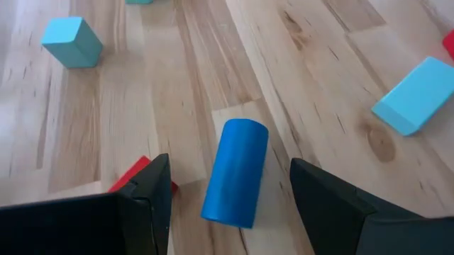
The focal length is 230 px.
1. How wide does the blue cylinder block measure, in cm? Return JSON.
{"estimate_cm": 3.0}
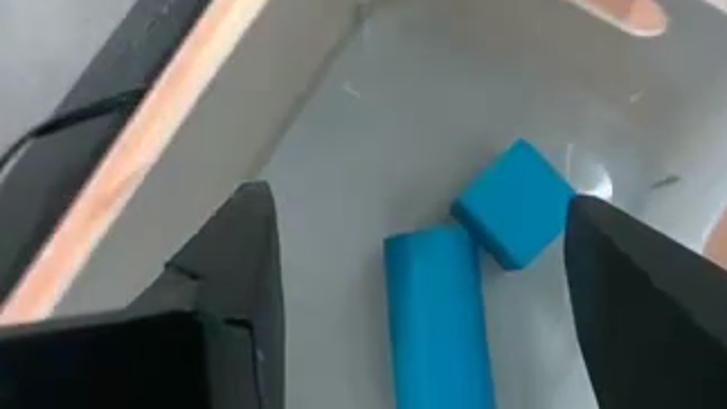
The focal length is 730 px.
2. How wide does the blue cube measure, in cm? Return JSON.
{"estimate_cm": 3.3}
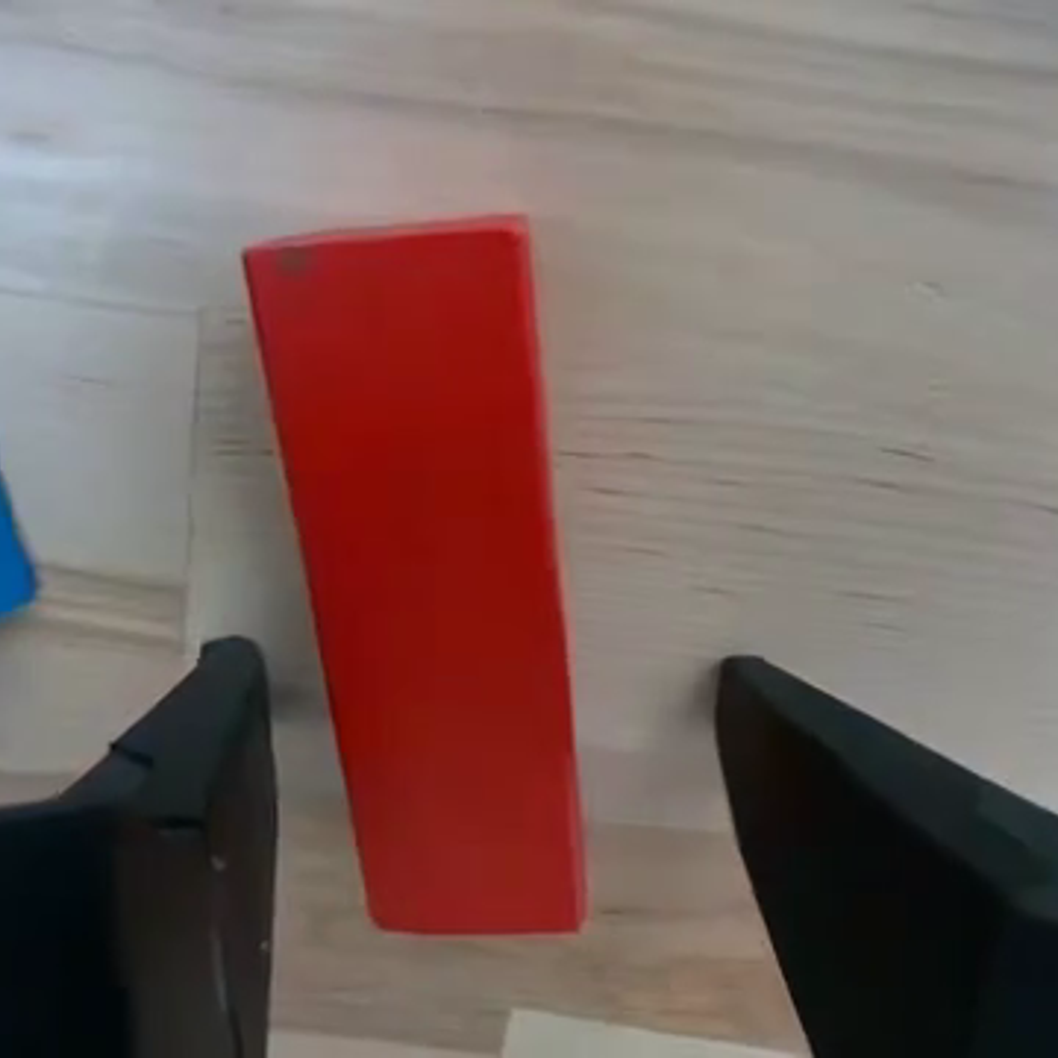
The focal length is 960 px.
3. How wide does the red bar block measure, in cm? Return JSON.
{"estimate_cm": 2.3}
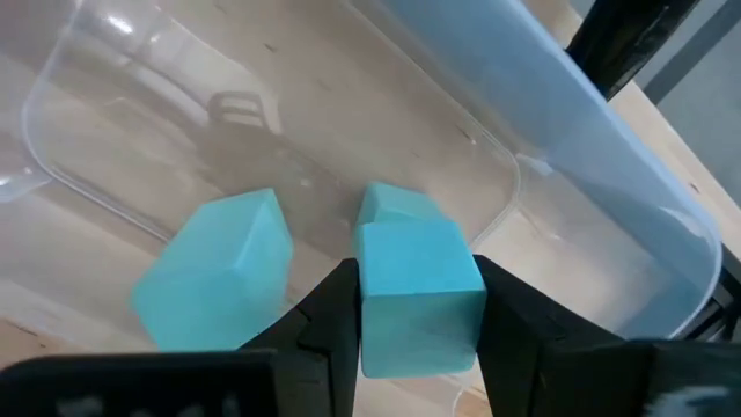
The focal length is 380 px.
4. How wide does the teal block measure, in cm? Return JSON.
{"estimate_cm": 2.8}
